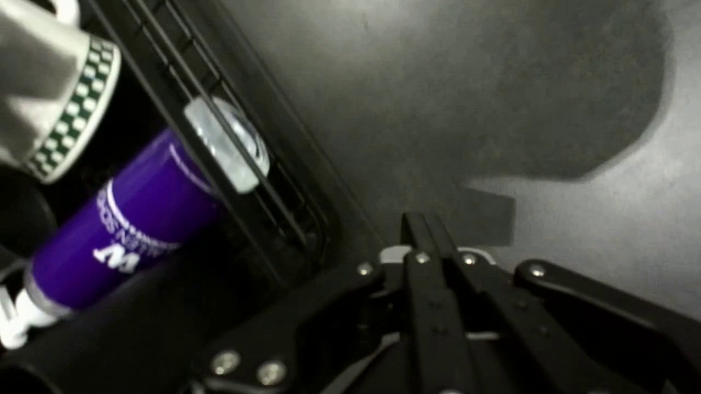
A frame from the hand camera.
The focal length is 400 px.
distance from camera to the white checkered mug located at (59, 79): 18.8 cm
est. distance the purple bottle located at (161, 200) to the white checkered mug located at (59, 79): 7.6 cm
